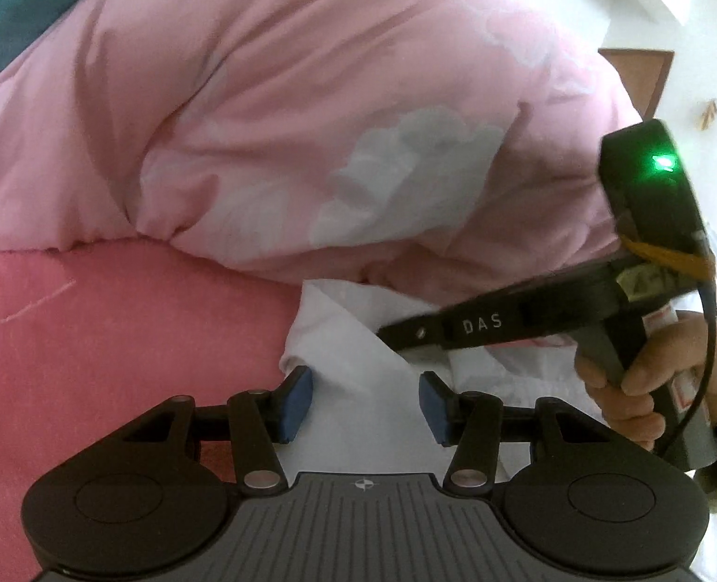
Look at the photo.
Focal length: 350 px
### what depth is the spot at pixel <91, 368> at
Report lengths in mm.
110

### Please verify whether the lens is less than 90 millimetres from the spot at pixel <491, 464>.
yes

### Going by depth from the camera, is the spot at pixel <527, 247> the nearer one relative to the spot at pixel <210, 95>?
no

